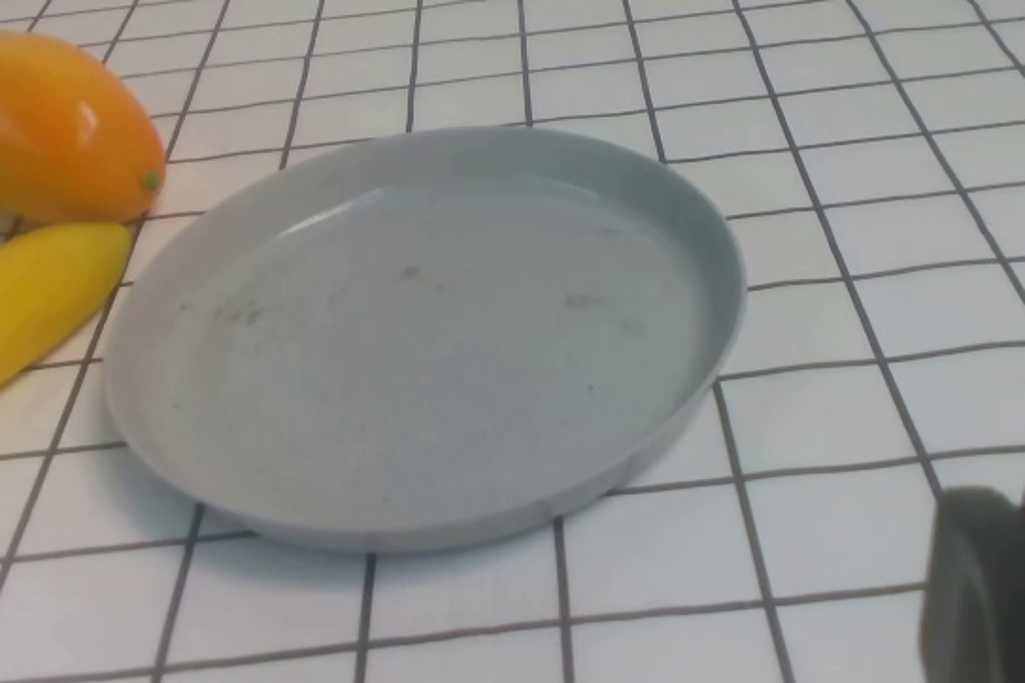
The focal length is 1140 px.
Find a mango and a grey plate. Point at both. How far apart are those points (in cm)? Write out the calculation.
Mango: at (59, 121), depth ≈ 38.5 cm
Grey plate: at (427, 331), depth ≈ 36.0 cm
Gap in the image plane ≈ 14.4 cm
Depth gap = 38.5 − 36.0 = 2.5 cm
Straight-line distance = √(gap in the image plane² + depth gap²) = √(14.4² + 2.5²) = 14.6 cm
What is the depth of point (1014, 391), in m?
0.324
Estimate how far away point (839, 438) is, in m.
0.316
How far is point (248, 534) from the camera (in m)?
0.308
